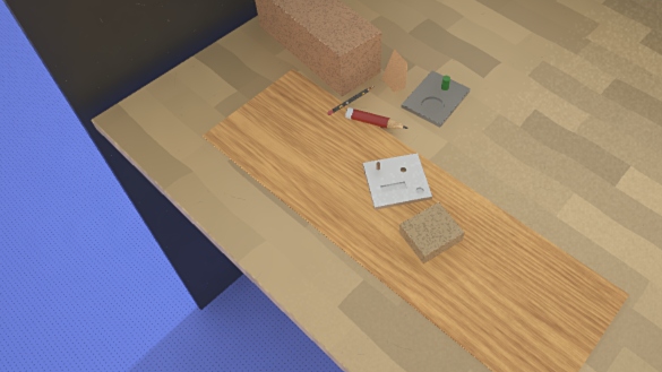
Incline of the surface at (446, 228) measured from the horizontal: 0 deg
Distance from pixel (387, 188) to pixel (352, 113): 15.8 centimetres
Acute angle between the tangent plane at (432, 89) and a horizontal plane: 0 deg
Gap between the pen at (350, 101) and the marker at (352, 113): 1.5 centimetres
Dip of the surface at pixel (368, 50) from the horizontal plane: 90 deg
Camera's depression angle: 56 deg
